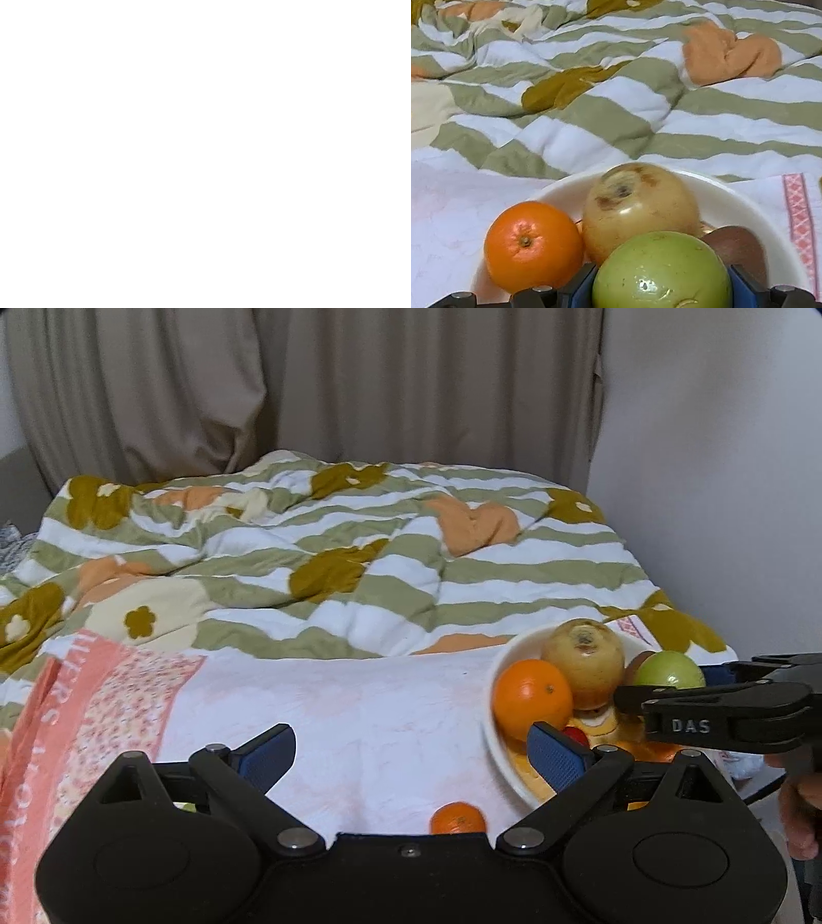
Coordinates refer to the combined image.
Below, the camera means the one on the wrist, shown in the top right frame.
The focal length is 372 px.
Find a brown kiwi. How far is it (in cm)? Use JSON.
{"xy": [739, 249], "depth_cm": 18.9}
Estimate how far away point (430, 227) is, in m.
0.265
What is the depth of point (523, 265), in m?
0.187
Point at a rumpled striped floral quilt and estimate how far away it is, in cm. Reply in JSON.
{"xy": [636, 87], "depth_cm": 62.7}
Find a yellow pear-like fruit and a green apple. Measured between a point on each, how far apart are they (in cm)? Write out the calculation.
Yellow pear-like fruit: at (641, 207), depth ≈ 19.5 cm
Green apple: at (662, 298), depth ≈ 11.0 cm
Gap in the image plane ≈ 2.5 cm
Depth gap = 19.5 − 11.0 = 8.5 cm
Straight-line distance = √(gap in the image plane² + depth gap²) = √(2.5² + 8.5²) = 8.9 cm
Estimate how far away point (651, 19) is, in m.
0.897
